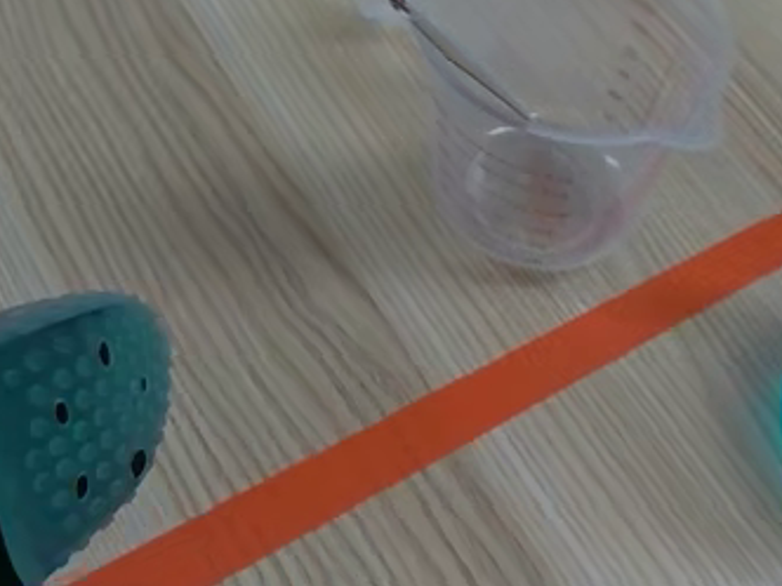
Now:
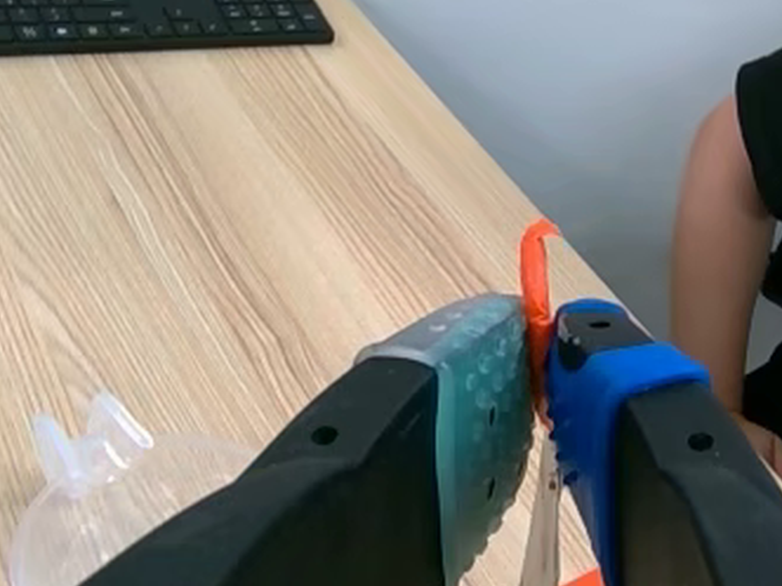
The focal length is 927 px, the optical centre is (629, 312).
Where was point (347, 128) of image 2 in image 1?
out of view
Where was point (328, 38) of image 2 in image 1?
out of view
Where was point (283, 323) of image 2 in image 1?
out of view
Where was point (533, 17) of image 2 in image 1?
out of view
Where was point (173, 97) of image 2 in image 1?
out of view
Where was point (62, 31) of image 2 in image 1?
out of view
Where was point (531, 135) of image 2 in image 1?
out of view
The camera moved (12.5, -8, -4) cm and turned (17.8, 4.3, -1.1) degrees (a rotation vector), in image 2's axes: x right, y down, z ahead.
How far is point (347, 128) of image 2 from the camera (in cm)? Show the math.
Same point in image 1: out of view, so can't triangulate
Estimated depth ≈ 65.9 cm
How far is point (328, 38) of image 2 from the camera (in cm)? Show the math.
Same point in image 1: out of view, so can't triangulate
Estimated depth ≈ 72.5 cm
